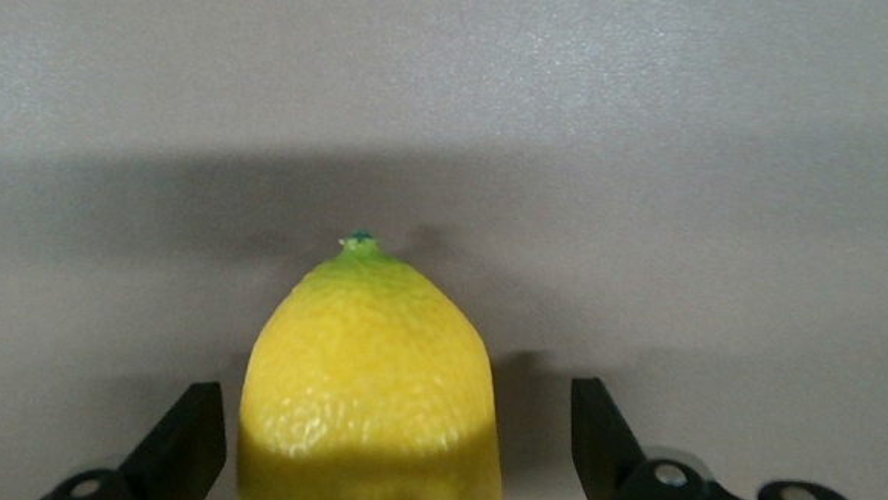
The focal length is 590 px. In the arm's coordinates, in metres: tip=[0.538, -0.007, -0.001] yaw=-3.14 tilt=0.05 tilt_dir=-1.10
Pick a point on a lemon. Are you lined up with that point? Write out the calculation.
Lemon: pixel (367, 438)
Spot straight below the gripper: (398, 389)
Gap right in the picture ≈ -0.002 m
Gap up in the picture ≈ 0.011 m (measured parallel to the ground, though from here the point appears below the landing spot)
Picture right, in the arm's axes = (cos(yaw), sin(yaw)) = (cos(-3.14), sin(-3.14)) = (-1.000, -0.002)
Picture up, in the arm's axes = (-sin(yaw), cos(yaw)) = (0.002, -1.000)
Move = gap right * picture right + gap up * picture up = -0.002 * (-1.000, -0.002) + 0.011 * (0.002, -1.000) = (0.002, -0.011) m
Goal = tip + move = (0.538, -0.007) + (0.002, -0.011) = (0.540, -0.018) m
Length of the move = sqrt(0.002^2 + (-0.011)^2) = 0.011 m
Lined up (within 0.02 m)? 0.011 < 0.02, so yes
